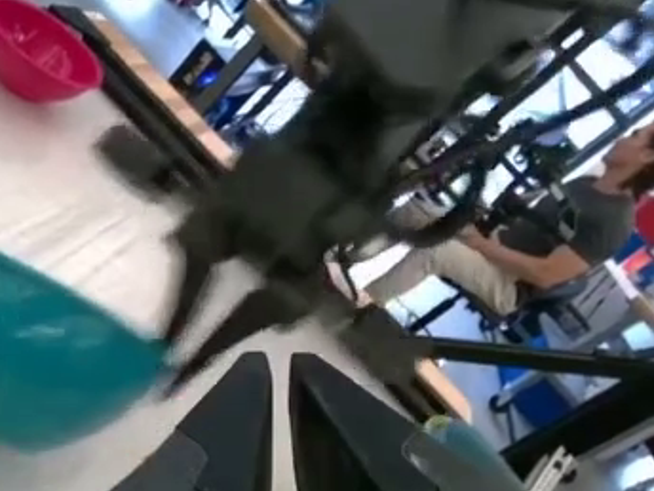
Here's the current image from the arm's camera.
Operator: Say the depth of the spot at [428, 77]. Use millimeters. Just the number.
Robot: 255
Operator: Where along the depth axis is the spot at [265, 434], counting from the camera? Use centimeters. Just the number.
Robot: 7.5
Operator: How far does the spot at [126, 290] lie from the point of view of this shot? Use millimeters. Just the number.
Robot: 490
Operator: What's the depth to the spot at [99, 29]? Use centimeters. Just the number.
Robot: 77.6
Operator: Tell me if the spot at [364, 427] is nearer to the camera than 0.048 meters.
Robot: Nope.
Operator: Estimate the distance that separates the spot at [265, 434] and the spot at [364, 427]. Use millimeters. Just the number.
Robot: 12
